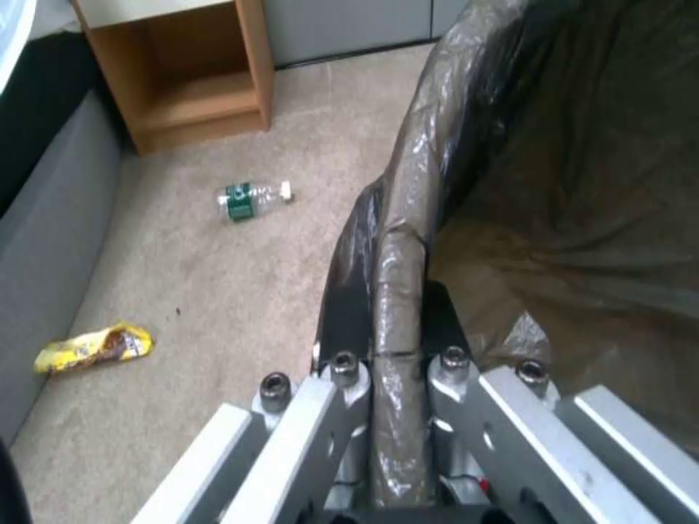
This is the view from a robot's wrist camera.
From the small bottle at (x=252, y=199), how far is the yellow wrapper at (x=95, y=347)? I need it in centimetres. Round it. approx 39cm
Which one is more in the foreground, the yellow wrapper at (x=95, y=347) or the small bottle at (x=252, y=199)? The nearer one is the yellow wrapper.
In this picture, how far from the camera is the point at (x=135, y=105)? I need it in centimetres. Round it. Maybe 106cm.
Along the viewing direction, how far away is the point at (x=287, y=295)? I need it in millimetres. I'd estimate 702mm.
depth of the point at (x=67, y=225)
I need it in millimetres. 671mm or so.
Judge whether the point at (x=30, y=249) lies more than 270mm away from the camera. Yes.
